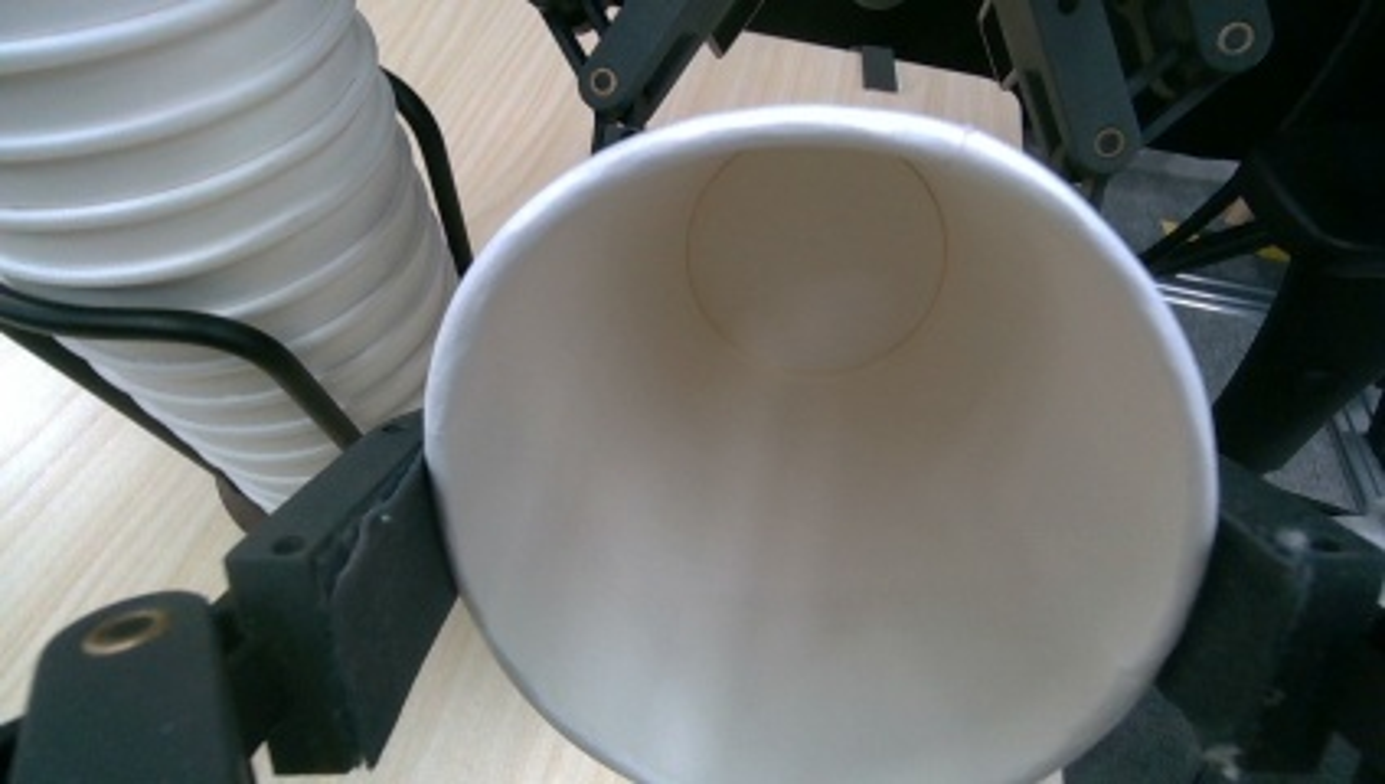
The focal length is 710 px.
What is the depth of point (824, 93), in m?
0.419
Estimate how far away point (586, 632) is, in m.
0.094
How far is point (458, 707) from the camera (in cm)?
21.6
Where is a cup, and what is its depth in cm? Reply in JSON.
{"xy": [818, 455], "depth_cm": 13.3}
